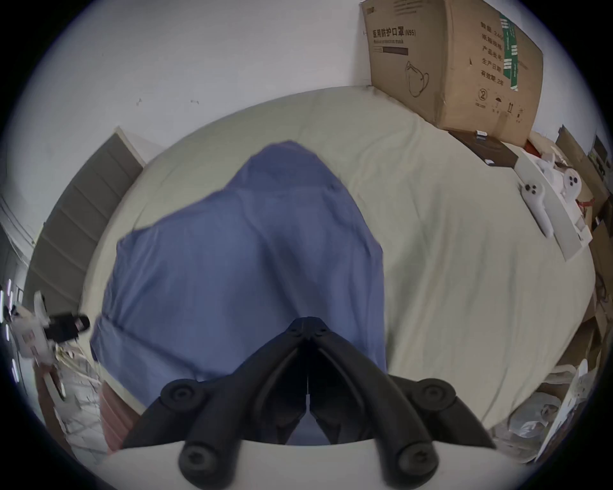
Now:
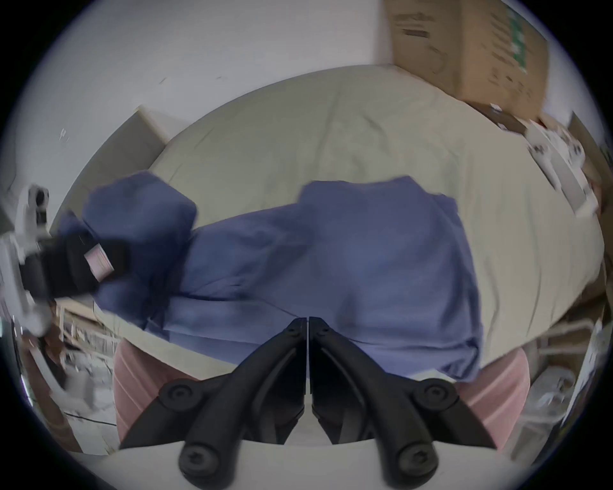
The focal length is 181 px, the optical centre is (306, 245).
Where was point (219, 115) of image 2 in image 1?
[190, 144]
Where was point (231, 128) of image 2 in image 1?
[195, 168]
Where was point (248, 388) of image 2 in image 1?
on the gripper
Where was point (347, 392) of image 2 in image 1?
on the gripper
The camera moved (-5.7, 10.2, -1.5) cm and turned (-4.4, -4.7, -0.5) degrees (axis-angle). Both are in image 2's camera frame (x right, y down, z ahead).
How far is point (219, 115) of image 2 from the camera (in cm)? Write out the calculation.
Same point in image 1: (190, 144)
Lens distortion: too large to triangulate
Depth ≈ 64.1 cm
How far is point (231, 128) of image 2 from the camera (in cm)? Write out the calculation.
Same point in image 1: (195, 168)
Lens distortion: too large to triangulate
Depth ≈ 46.4 cm
